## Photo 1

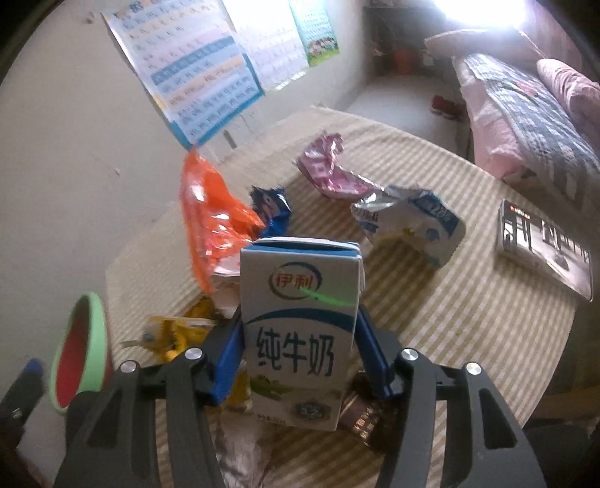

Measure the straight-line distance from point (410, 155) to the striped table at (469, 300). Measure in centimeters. 19.9 centimeters
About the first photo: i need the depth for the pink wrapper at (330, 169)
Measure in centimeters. 22.5 centimeters
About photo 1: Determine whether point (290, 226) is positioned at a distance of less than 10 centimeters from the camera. no
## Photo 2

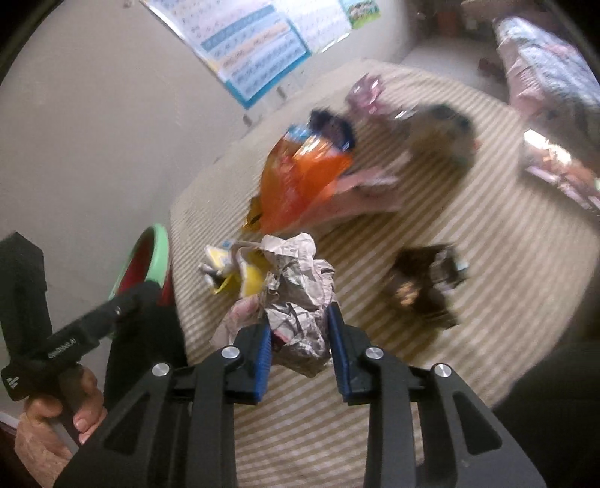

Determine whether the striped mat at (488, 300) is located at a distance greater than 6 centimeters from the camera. yes
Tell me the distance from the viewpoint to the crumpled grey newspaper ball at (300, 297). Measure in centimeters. 10.5 centimeters
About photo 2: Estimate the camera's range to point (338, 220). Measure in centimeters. 19.9 centimeters
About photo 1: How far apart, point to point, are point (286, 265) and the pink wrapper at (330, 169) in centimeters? 16.5 centimeters
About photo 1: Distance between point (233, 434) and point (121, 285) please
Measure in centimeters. 31.4 centimeters
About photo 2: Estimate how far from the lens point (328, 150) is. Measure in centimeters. 20.0 centimeters
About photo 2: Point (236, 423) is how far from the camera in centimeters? 18.0 centimeters
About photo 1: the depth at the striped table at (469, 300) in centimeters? 15.2 centimeters
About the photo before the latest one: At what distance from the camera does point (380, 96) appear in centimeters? 129.6 centimeters
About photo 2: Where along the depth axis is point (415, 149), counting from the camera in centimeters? 18.6 centimeters
